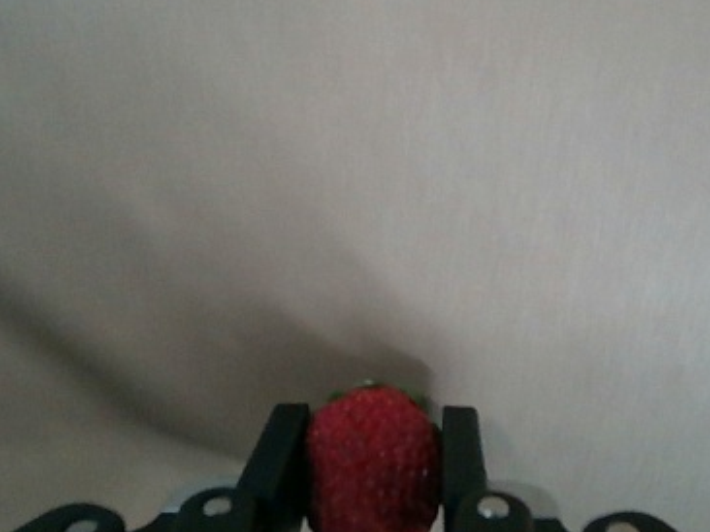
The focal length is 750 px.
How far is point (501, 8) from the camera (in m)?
0.155
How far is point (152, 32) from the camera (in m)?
0.148
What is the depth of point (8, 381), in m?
0.153
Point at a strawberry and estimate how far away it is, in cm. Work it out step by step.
Location: (373, 443)
Endpoints: (311, 473), (439, 469)
Apparent size = √((439 − 311)² + (473 − 469)²) = 128 px
Physical size ≈ 2.4 cm
Depth = focal length × physical size / apparent size = 750 × 2.4 / 128 = 14.1 cm
